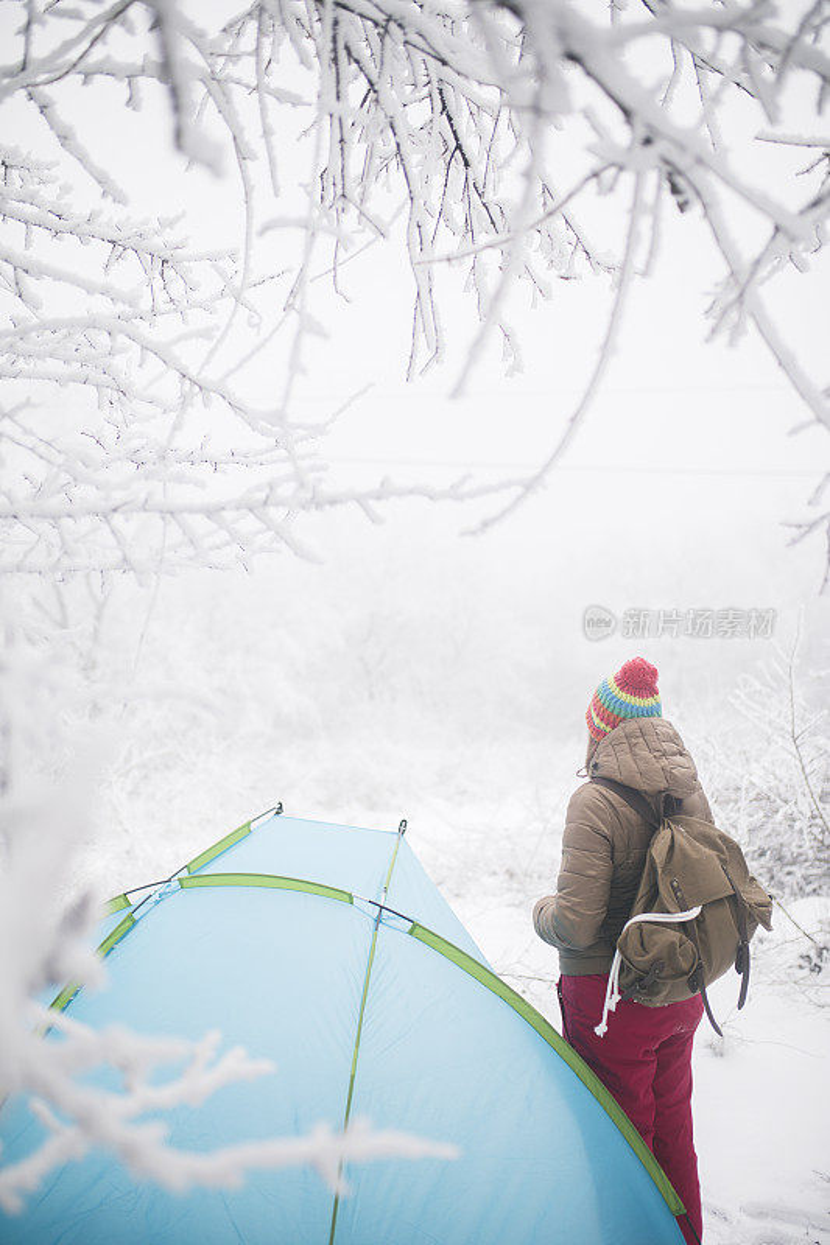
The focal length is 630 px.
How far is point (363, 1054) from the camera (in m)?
1.494
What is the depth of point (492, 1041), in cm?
157.8
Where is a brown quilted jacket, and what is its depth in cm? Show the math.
Pixel: (614, 842)
Edges: (561, 970), (661, 718)
Apparent size = sqrt((661 - 561)^2 + (970 - 718)^2) = 271 px
True size: about 61.9 cm
Distance = focal length * true size / apparent size = 630 * 61.9 / 271 = 143.9 cm
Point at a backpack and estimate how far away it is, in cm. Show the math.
Pixel: (685, 912)
Edges: (673, 999), (698, 819)
Apparent size = sqrt((698 - 673)^2 + (999 - 819)^2) = 182 px
True size: about 39.2 cm
Distance = focal length * true size / apparent size = 630 * 39.2 / 182 = 135.7 cm
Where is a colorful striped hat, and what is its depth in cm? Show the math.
Pixel: (625, 697)
Edges: (589, 729), (656, 669)
Apparent size = sqrt((656 - 589)^2 + (729 - 669)^2) = 90 px
True size: about 23.1 cm
Distance = focal length * true size / apparent size = 630 * 23.1 / 90 = 161.7 cm
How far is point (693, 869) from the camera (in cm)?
133.1
